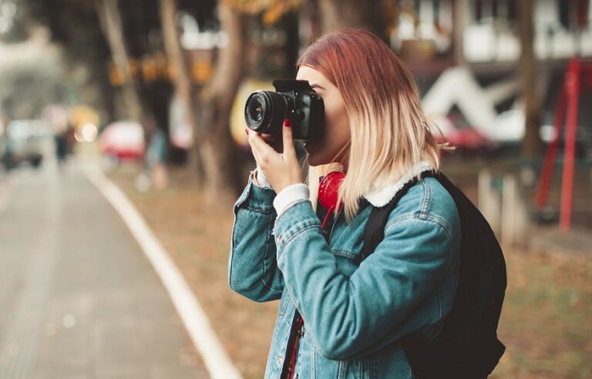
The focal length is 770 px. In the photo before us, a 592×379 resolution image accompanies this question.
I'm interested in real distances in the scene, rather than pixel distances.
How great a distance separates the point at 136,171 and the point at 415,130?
993 inches

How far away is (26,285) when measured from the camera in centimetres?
833

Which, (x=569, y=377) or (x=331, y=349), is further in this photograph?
(x=569, y=377)

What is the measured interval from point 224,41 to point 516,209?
21.2 feet

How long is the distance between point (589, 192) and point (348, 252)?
51.6 ft

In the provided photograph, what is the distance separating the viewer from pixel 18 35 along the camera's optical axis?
29.5m

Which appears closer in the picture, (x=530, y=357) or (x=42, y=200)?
(x=530, y=357)

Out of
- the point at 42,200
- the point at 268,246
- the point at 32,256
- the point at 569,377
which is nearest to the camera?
the point at 268,246

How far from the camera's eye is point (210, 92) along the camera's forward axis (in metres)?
13.6

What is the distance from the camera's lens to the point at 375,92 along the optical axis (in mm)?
1702

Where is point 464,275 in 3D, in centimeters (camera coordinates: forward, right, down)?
(166, 36, 19)

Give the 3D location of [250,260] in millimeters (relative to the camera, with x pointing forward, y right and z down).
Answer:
(1973, -118, 184)

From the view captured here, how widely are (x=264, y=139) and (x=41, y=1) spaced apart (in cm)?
2651

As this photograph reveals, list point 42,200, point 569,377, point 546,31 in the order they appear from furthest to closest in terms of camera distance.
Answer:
1. point 546,31
2. point 42,200
3. point 569,377

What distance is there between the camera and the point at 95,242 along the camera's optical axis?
11.2 m

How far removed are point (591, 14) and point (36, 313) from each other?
3274 cm

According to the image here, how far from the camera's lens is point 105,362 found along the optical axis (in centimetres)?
555

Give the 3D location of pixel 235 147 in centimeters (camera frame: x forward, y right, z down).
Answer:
(1391, -110, -76)

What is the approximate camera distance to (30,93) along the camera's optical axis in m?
70.4

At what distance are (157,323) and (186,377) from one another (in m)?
1.46

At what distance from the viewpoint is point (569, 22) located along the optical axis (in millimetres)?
35500

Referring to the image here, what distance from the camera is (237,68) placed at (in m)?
13.1

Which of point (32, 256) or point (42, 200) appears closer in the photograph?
point (32, 256)
